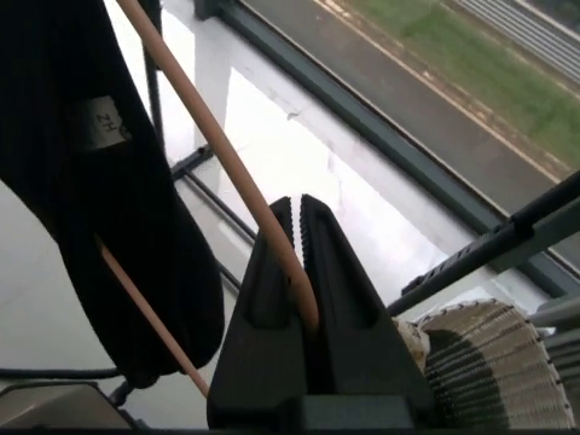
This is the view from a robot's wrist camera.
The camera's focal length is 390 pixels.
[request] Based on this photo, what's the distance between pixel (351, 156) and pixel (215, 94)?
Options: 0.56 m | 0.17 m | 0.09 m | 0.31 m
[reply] 0.56 m
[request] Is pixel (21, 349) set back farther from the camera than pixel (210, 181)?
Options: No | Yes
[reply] No
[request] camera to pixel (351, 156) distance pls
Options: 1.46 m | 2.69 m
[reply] 1.46 m
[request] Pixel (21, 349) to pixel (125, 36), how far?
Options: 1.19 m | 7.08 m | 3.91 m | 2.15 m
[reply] 1.19 m
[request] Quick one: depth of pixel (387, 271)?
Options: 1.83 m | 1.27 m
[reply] 1.27 m
